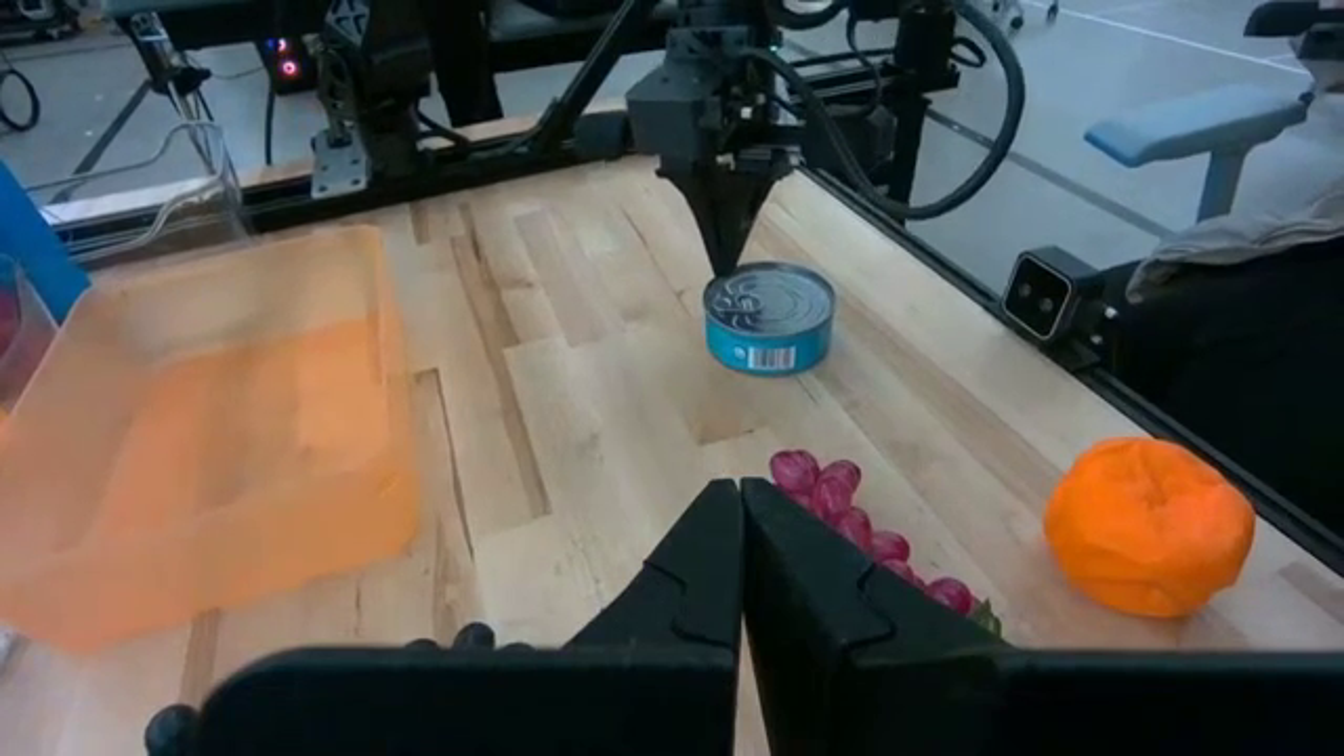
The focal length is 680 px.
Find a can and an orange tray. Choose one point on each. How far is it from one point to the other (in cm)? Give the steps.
Can: pixel (767, 303), depth: about 43.7 cm
Orange tray: pixel (206, 454), depth: about 40.9 cm
Gap across the image: about 35.6 cm
Depth gap = 43.7 - 40.9 = 2.8 cm
Straight-line distance = sqrt(gap across the image^2 + depth gap^2) = sqrt(35.6^2 + 2.8^2) = 35.7 cm
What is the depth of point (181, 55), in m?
0.92
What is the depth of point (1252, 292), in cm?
40.5
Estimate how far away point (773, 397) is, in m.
0.41
